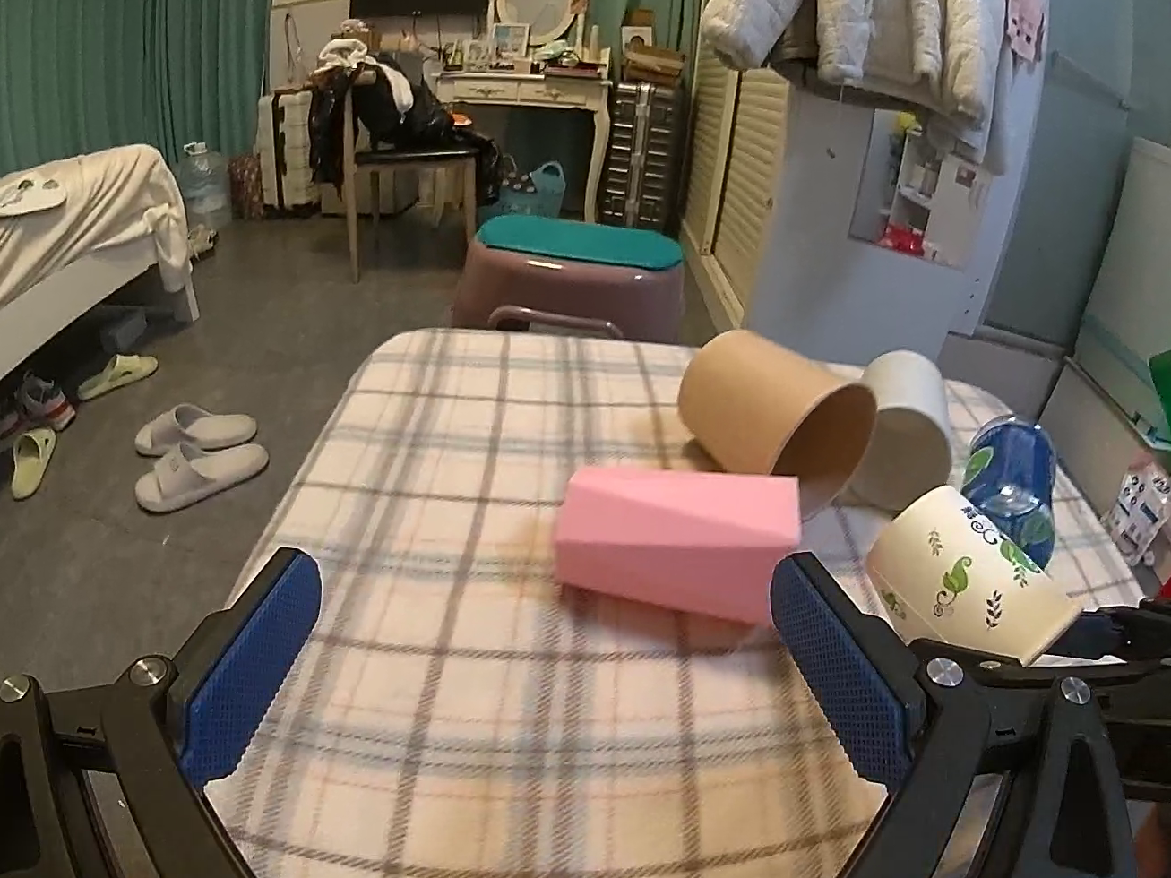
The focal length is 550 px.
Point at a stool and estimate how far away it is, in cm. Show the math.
Location: (573, 269)
Endpoints: (463, 268), (683, 285)
Span in pixels = √((683 − 463)² + (285 − 268)²) = 221 px
Physical span ≈ 31.9 cm
Distance = focal length × physical span ÷ span in pixels = 550 × 31.9 ÷ 221 = 79.4 cm
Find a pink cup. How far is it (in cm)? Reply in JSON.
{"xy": [675, 543], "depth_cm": 20.0}
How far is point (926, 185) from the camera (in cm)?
116.3
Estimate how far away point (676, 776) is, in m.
0.163
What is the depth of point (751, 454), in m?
0.256
